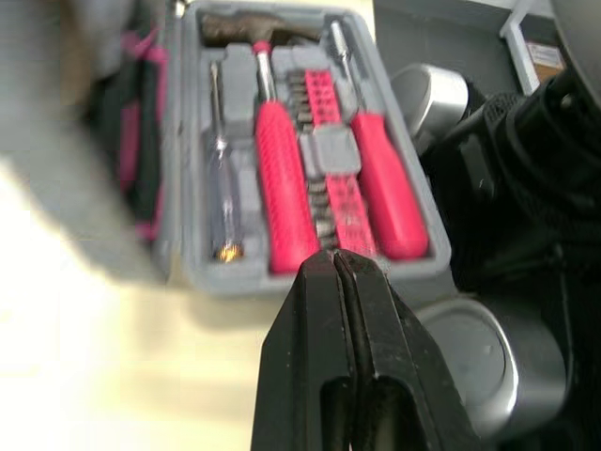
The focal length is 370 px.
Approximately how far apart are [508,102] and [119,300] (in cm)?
27.2

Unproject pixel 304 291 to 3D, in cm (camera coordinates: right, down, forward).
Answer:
(0.0, 1.2, 7.1)

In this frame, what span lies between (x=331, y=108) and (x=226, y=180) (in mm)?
71

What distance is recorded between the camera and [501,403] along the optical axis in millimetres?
215

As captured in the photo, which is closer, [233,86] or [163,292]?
[163,292]

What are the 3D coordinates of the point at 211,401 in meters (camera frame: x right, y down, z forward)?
(-0.035, 0.067, 0.141)

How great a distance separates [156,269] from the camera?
15.4cm

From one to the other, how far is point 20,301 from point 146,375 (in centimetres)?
6.1

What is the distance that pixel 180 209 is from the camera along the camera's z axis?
0.522 feet

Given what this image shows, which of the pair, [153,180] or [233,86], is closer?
[153,180]

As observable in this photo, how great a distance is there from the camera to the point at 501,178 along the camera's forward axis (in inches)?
9.24

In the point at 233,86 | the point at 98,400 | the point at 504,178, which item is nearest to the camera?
the point at 98,400

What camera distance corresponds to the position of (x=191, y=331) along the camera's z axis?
0.15 m

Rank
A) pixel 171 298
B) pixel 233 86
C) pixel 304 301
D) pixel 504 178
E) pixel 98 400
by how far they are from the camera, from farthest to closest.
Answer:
1. pixel 504 178
2. pixel 233 86
3. pixel 171 298
4. pixel 98 400
5. pixel 304 301

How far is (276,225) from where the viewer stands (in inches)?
6.35

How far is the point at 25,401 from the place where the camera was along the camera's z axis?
0.13 m

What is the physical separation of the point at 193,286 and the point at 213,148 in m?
0.07

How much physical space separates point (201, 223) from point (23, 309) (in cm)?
7.8

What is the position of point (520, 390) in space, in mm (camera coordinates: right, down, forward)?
(126, 94, 213)

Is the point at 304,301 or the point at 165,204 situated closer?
the point at 304,301

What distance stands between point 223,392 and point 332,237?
0.255 ft

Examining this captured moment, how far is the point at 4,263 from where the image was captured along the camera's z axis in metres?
0.15

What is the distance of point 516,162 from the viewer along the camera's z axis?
228mm
